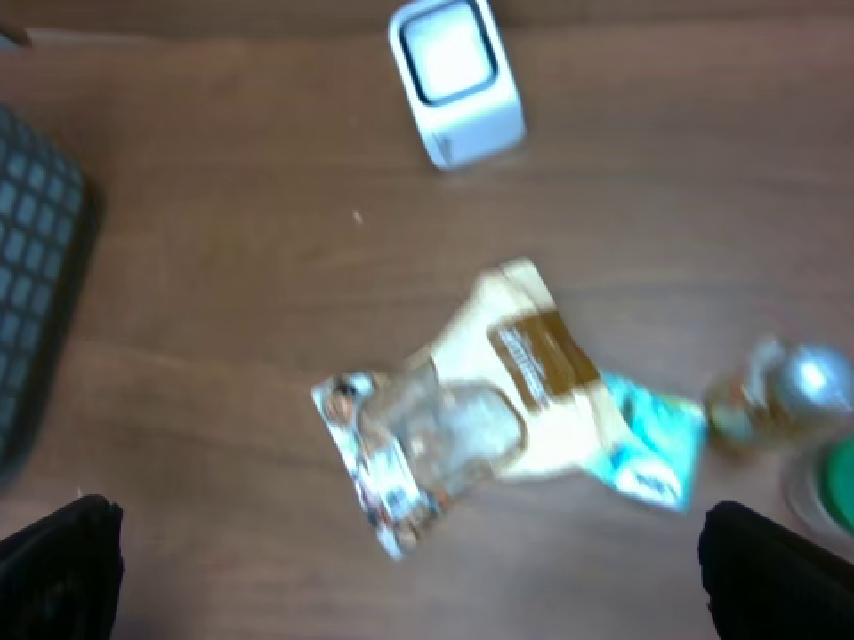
Suppose you drive the end effector forward by 40 centimetres. Would you still come up short of the green packet? True or false?

false

how much to nudge the hand left or right for the green packet
Tell me briefly.

Roughly 15.7 centimetres to the right for the green packet.

